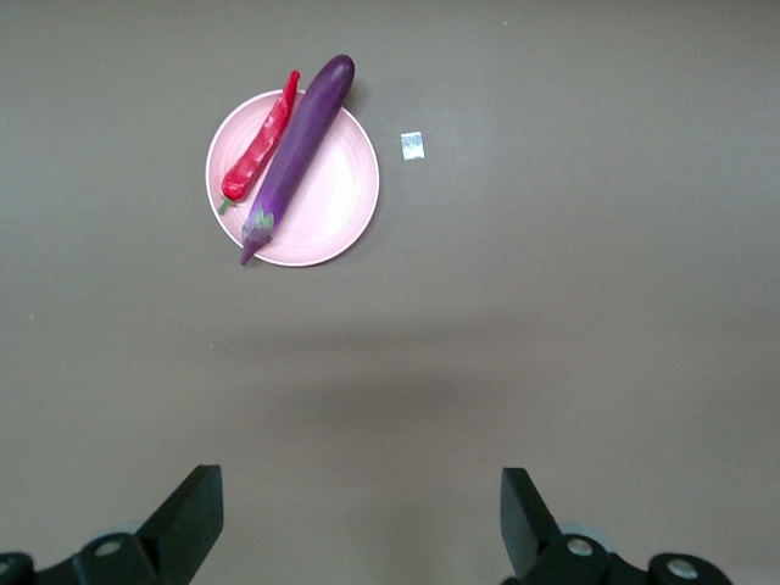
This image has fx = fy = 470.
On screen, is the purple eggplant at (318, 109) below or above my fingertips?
Above.
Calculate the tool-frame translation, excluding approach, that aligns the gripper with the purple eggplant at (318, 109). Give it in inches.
Left: 2.8 inches, then up: 9.2 inches.
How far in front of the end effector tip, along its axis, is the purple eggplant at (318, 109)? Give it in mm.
Approximately 361 millimeters.
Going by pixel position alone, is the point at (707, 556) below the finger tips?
Yes.
